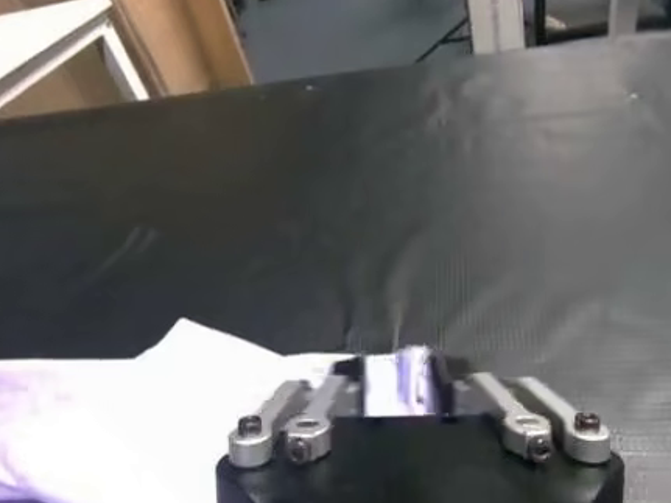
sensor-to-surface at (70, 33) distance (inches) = 41.8
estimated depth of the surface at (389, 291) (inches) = 11.3
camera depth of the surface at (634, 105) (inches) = 13.6
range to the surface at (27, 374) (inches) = 12.0
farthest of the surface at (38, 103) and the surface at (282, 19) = surface at (282, 19)
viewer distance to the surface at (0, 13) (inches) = 83.0
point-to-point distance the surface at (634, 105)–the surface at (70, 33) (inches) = 42.6
